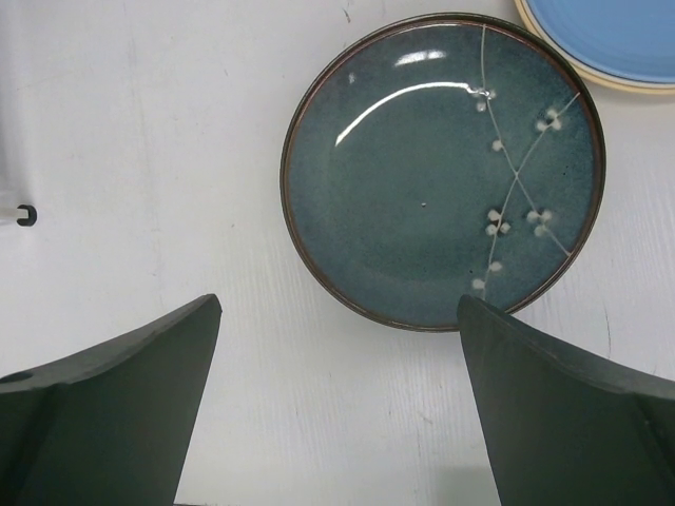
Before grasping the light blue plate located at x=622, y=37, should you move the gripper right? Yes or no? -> Yes.
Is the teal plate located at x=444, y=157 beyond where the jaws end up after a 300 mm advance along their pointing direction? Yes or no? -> No.
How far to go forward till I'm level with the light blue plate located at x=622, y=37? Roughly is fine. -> Around 20 cm forward.
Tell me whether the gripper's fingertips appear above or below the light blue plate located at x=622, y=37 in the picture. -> The gripper's fingertips appear below the light blue plate located at x=622, y=37 in the picture.
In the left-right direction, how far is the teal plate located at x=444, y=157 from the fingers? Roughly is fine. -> About 8 cm right, I think.
